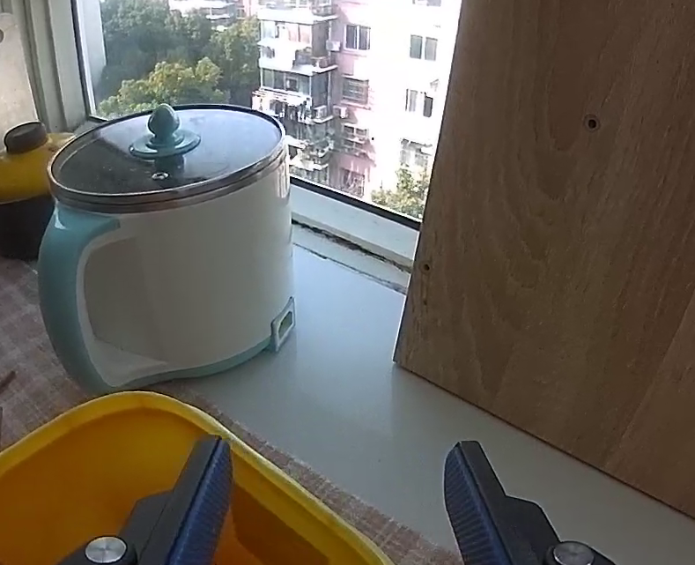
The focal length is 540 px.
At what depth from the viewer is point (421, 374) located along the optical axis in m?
0.390

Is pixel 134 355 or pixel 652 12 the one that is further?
pixel 134 355

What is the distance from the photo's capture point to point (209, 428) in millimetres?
176

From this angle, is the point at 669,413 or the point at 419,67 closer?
the point at 669,413

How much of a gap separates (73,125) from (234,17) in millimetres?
395

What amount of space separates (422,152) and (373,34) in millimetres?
116

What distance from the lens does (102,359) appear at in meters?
0.317

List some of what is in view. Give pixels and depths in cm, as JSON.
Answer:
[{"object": "yellow bin", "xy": [151, 433], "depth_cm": 18.6}]

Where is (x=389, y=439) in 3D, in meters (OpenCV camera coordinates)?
(0.028, 0.103, 0.346)

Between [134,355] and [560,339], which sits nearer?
[560,339]

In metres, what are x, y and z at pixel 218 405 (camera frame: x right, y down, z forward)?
(-0.089, 0.084, 0.358)

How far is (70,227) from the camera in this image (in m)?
0.282

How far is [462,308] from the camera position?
350 millimetres

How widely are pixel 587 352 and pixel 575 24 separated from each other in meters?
0.190

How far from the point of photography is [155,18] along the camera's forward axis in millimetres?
601

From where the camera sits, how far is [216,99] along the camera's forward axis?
0.609 m

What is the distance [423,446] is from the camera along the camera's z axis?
34.1cm

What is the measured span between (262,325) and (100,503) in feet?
0.678
